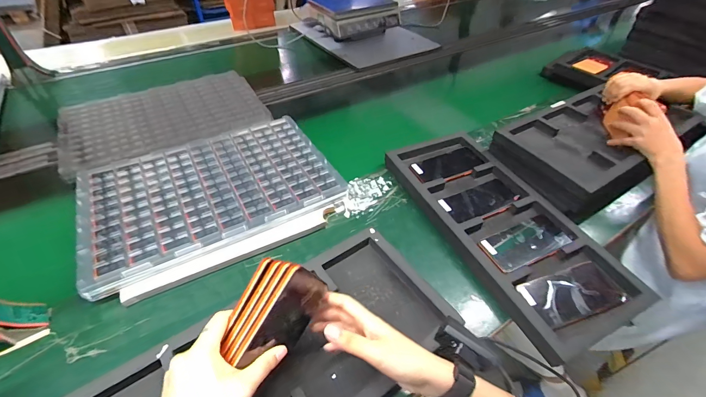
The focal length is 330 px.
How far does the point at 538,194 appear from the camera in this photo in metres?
0.66

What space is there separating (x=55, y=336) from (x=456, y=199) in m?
0.70

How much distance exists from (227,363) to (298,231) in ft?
0.98

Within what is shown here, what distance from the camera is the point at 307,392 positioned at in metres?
0.42

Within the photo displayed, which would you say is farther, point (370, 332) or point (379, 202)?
point (379, 202)

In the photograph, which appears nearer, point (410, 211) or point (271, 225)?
point (271, 225)

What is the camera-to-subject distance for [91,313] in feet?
1.62

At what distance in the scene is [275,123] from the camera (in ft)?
2.59

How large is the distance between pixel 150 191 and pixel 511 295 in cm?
66.2

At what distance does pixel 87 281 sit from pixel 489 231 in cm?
66.4

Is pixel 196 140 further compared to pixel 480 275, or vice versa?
pixel 196 140

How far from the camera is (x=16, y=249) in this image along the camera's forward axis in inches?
31.68

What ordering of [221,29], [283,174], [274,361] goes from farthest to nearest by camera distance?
[221,29] > [283,174] > [274,361]

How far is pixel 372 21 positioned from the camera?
1.27 metres

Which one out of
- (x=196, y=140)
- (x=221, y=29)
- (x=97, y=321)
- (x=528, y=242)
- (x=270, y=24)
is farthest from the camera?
(x=221, y=29)

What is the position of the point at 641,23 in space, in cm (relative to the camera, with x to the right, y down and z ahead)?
(92.6, -56.4, 104.6)

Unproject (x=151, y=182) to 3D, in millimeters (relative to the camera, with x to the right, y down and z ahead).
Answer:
(-395, -31, 637)

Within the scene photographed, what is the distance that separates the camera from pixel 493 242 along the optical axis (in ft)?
1.94

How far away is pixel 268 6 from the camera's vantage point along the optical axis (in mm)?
1471

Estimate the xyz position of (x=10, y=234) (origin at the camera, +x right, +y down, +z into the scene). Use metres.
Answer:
(-0.841, 0.089, 0.798)

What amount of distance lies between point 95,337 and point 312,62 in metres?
1.28

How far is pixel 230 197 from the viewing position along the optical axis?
0.61 meters

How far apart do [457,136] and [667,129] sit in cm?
39.3
